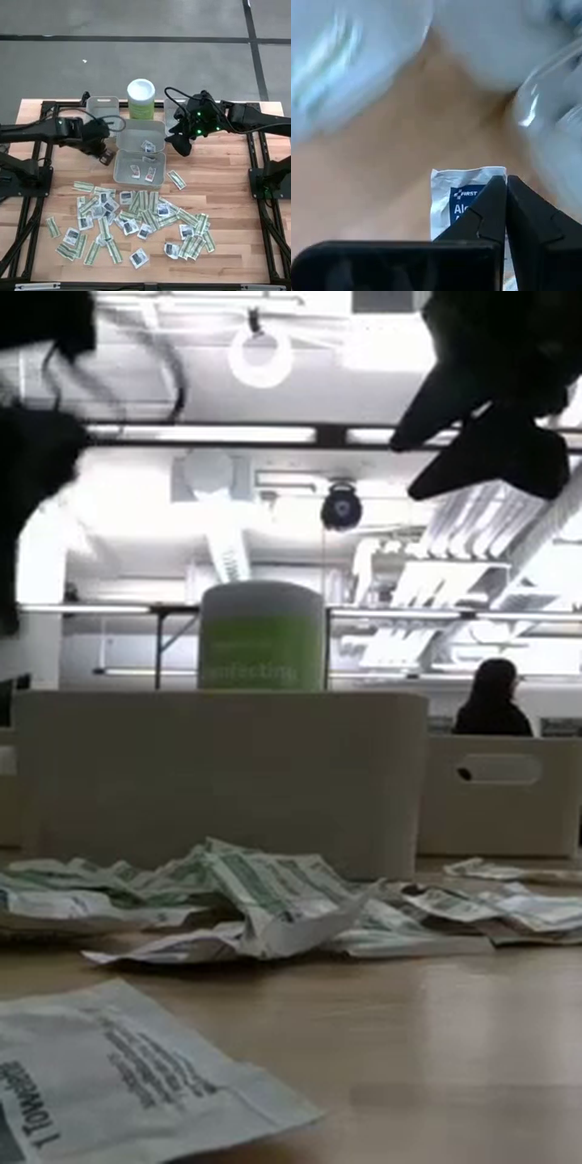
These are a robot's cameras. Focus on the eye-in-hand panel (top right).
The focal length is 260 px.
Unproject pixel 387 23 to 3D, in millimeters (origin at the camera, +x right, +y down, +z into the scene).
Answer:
(-41, -105, 235)

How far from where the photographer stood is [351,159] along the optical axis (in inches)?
9.33

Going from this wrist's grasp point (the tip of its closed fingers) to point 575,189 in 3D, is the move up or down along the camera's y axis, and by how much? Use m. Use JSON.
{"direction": "down", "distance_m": 0.022}

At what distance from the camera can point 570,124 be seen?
0.748 feet

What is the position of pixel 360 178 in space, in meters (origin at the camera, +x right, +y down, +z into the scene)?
(-0.063, 0.029, 0.236)

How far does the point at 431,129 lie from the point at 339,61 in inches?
3.71

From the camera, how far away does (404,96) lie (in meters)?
0.237

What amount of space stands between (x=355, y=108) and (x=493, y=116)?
0.118 meters

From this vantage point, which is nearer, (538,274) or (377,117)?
(538,274)

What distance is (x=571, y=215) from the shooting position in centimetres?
22.7

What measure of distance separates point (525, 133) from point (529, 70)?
0.059 metres

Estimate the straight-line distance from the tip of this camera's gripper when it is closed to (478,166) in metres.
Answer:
0.129

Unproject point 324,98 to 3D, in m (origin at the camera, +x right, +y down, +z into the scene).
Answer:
(-0.090, -0.039, 0.234)

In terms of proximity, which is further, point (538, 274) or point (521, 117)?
point (521, 117)

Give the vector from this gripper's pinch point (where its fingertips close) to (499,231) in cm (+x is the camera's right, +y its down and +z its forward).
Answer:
(-1.3, 0.1, -4.4)

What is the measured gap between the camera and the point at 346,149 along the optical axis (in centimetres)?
23.7

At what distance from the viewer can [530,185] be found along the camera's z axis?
232 mm

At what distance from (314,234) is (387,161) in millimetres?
84

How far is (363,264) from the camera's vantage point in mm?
37

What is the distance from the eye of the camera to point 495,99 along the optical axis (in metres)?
0.235

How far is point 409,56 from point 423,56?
13mm

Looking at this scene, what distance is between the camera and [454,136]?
0.235 m

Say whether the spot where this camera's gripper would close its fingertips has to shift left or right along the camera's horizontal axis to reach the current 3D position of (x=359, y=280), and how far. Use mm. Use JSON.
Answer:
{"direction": "left", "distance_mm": 39}

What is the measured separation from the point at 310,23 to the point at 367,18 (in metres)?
0.046
